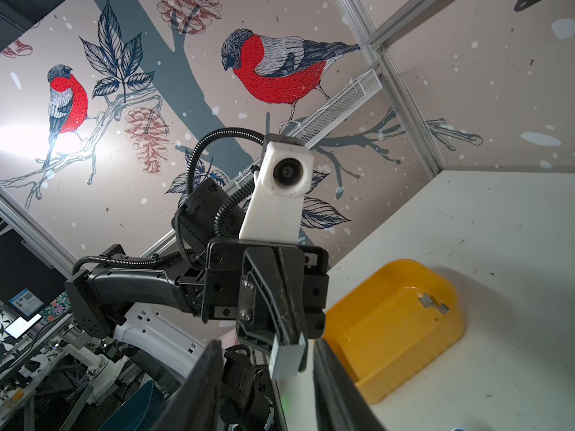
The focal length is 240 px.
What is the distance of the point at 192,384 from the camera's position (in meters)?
0.068

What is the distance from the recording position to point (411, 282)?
0.509 m

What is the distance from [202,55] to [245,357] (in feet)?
2.287

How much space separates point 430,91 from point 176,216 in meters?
0.746

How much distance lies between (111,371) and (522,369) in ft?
4.653

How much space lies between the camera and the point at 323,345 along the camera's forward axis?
89 millimetres

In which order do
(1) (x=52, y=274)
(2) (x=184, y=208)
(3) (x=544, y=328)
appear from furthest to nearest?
(1) (x=52, y=274), (3) (x=544, y=328), (2) (x=184, y=208)

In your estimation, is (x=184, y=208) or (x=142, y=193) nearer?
(x=184, y=208)

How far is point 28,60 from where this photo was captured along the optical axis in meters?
0.531

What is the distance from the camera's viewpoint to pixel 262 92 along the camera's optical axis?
68.2cm

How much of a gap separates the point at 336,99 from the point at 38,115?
764 millimetres

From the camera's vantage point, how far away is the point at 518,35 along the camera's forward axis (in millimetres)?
480

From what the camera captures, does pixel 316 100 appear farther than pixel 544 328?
Yes

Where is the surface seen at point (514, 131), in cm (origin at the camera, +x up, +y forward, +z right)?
(17.8, 59.1, 51.0)

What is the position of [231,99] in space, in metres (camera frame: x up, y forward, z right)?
(0.305, 0.665, -0.158)

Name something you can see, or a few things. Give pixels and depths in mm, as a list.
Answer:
- staple strip [287,357]: 111 mm

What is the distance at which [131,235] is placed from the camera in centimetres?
65.9

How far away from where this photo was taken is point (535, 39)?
1.529 ft
